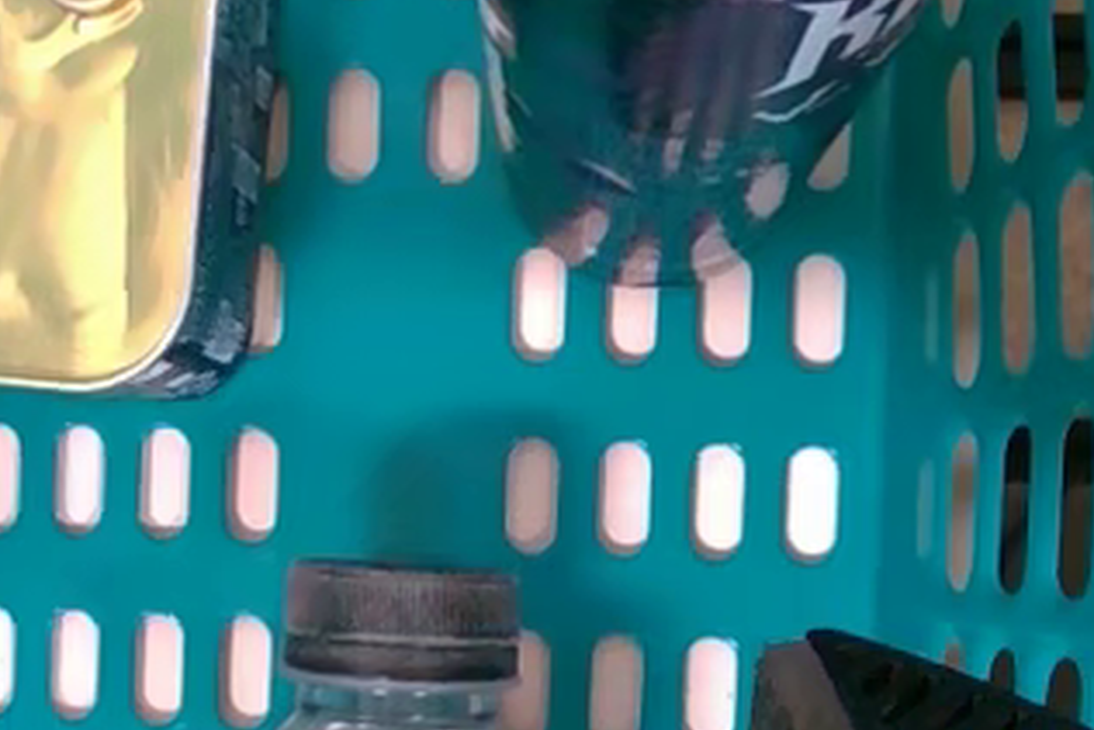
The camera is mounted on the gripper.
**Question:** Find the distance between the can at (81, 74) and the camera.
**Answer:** 22.5cm

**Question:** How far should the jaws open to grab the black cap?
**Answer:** 1.8cm

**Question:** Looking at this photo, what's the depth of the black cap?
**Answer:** 21.3cm

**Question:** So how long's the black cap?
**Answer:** 3.8cm

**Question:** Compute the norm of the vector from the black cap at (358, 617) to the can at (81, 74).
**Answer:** 10.2cm

